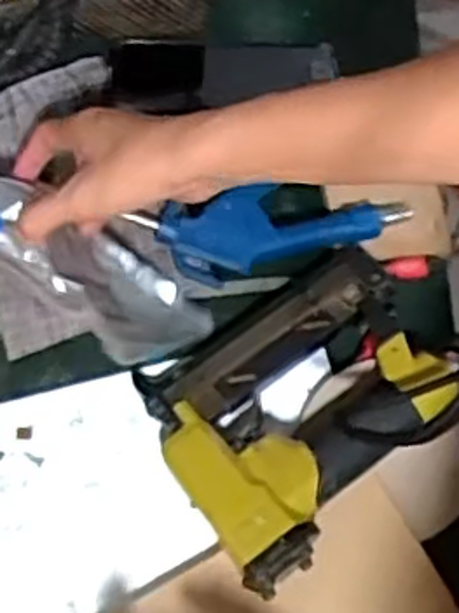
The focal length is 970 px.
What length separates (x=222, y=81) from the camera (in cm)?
73.9

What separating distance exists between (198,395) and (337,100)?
0.235 m

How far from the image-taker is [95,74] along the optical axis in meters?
0.691

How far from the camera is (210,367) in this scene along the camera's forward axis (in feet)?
2.040

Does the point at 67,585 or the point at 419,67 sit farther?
the point at 67,585

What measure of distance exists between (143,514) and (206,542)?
0.042 m

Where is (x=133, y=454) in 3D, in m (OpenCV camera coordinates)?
(-0.062, 0.093, 0.627)

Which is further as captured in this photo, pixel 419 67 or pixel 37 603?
pixel 37 603

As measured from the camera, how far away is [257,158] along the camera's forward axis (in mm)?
472

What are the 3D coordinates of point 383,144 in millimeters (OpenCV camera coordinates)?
(69, -74, 444)

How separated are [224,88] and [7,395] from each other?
0.948 feet

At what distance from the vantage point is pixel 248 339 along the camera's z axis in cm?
63.1

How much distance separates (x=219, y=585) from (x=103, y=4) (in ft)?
1.289

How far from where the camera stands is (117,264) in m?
0.603

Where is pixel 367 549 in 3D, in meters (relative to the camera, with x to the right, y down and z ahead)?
(0.080, 0.143, 0.607)

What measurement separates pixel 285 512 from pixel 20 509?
0.163 metres

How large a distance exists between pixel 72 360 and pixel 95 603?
0.149 metres

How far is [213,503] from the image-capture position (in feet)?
1.883

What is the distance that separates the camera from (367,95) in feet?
1.459

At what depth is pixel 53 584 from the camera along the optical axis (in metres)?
0.597
